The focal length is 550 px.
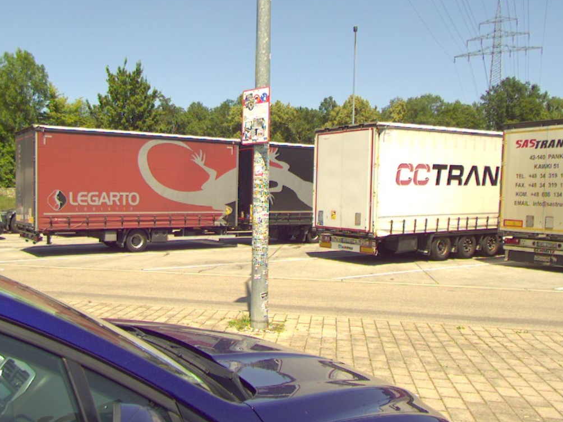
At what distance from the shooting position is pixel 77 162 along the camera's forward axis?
17120 millimetres

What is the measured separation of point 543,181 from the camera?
660 inches

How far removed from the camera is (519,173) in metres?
17.2

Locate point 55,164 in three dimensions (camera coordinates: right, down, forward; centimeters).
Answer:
(-717, -144, 1667)

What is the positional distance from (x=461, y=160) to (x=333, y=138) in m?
4.44

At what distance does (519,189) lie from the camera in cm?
1717

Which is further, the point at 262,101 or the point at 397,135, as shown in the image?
the point at 397,135

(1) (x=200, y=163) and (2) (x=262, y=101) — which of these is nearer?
(2) (x=262, y=101)

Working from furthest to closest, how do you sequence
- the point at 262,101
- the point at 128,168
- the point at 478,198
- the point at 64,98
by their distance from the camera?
the point at 64,98 > the point at 478,198 > the point at 128,168 > the point at 262,101

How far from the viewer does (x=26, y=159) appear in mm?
16652

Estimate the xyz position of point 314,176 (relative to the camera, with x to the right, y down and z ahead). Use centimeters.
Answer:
(97, -108, 1818)

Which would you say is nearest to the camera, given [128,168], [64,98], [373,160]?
[373,160]

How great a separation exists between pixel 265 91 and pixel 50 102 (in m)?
38.4

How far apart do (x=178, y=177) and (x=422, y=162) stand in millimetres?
8097

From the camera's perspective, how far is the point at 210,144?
2036 cm

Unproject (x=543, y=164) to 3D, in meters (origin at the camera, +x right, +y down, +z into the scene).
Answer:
(7.08, -1.22, 16.72)

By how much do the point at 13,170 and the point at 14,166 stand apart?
0.44 ft

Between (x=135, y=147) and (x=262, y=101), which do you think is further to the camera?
(x=135, y=147)

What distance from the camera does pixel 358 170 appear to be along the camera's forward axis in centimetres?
1681

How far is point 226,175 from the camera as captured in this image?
20909 mm

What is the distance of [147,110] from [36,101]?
29.5 ft

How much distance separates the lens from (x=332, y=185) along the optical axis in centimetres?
1765

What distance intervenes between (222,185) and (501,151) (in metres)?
9.26
